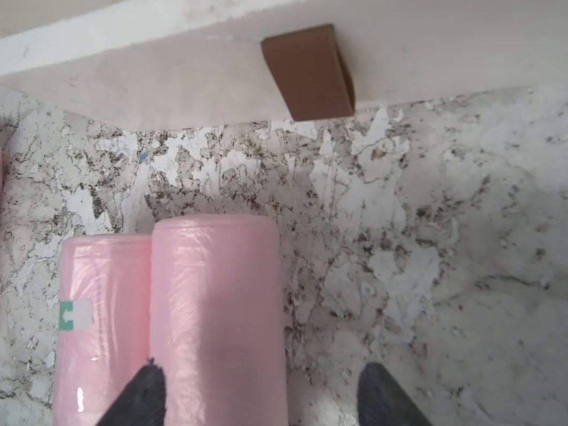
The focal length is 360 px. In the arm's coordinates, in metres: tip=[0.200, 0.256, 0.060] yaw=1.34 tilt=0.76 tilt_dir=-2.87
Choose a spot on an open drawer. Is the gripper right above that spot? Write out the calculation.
Open drawer: pixel (123, 37)
Going straight down, the gripper lands at: (292, 357)
Offset right in the image: about -0.030 m
Offset up in the image: about 0.089 m
Image right, in the arm's axes = (cos(yaw), sin(yaw)) = (cos(1.34), sin(1.34)) = (0.229, 0.973)
Image up, in the arm's axes = (-sin(yaw), cos(yaw)) = (-0.973, 0.229)
Move = offset right * image right + offset up * image up = -0.030 * (0.229, 0.973) + 0.089 * (-0.973, 0.229) = (-0.093, -0.009) m
Target = tip + move = (0.200, 0.256) + (-0.093, -0.009) = (0.107, 0.247) m
Distance to move = sqrt((-0.093)^2 + (-0.009)^2) = 0.093 m
Lined up (within 0.02 m)? 0.093 >= 0.02, so no
